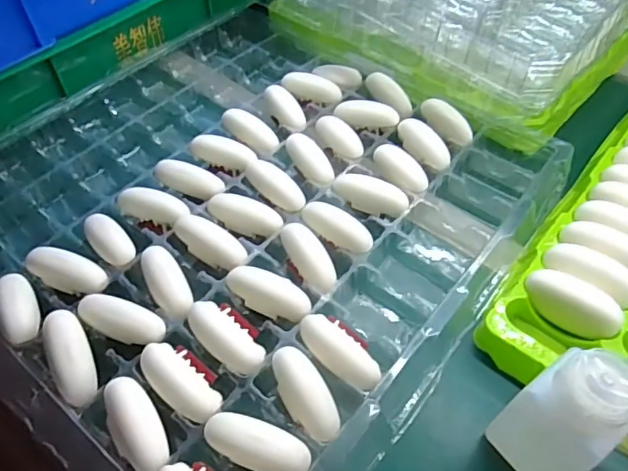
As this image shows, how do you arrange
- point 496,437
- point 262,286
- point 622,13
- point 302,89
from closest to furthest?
1. point 496,437
2. point 262,286
3. point 622,13
4. point 302,89

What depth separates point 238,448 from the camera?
1.031ft

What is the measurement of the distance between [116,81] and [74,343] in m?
0.33

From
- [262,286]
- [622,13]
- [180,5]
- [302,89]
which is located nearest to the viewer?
[262,286]

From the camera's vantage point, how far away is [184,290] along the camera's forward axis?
0.39 metres

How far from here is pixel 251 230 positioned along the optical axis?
437mm

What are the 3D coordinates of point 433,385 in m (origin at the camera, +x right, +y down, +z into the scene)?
(0.085, 0.107, 0.361)

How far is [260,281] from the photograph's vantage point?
1.251 feet

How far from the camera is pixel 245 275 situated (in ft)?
1.26

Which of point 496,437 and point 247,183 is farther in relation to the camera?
point 247,183

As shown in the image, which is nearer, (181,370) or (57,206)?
(181,370)

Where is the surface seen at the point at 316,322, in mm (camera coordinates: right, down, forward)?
(2, 62, 364)

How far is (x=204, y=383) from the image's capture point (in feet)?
1.14

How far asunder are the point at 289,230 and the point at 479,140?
0.768 ft

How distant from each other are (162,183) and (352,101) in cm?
20.7

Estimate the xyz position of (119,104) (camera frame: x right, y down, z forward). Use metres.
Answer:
(-0.218, -0.146, 0.570)

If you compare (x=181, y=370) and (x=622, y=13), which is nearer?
(x=181, y=370)

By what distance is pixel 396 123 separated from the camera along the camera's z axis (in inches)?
20.14

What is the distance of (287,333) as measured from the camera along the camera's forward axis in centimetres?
36.5

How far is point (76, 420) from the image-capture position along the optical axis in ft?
1.08

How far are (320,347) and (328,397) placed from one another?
35mm

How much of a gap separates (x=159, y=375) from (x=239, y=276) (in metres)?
0.09

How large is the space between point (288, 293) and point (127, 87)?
1.118ft
